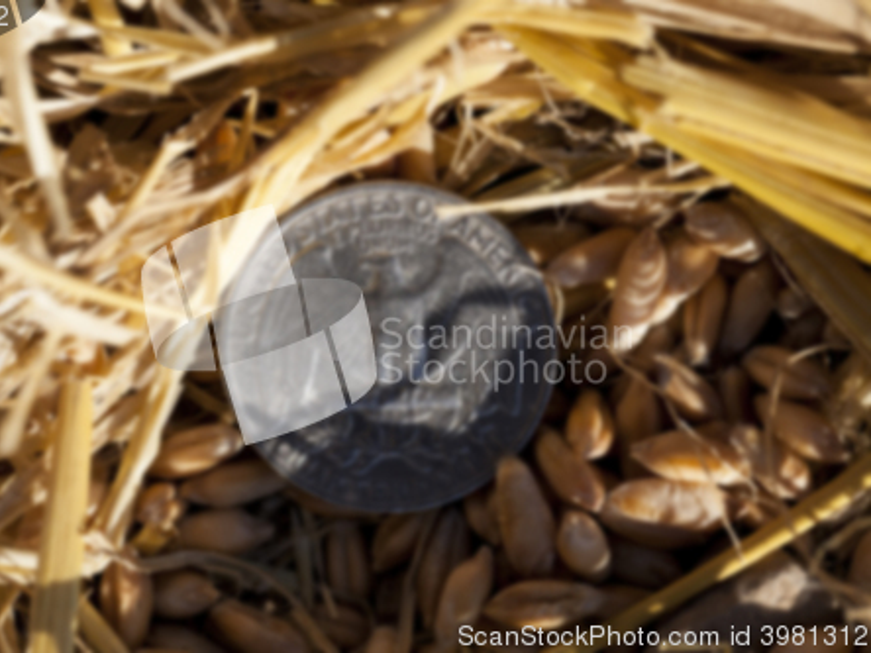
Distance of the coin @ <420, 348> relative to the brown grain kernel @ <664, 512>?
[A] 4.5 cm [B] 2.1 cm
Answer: [B]
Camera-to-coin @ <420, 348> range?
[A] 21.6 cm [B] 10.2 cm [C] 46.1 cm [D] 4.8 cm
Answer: [B]
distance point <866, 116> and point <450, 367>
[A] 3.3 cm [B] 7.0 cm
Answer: [A]
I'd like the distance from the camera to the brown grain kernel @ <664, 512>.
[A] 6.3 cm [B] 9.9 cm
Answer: [B]
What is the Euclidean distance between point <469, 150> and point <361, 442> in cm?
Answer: 2.3 cm
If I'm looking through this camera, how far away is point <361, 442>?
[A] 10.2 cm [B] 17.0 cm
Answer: [A]
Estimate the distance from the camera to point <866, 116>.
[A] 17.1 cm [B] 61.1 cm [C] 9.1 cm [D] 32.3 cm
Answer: [C]
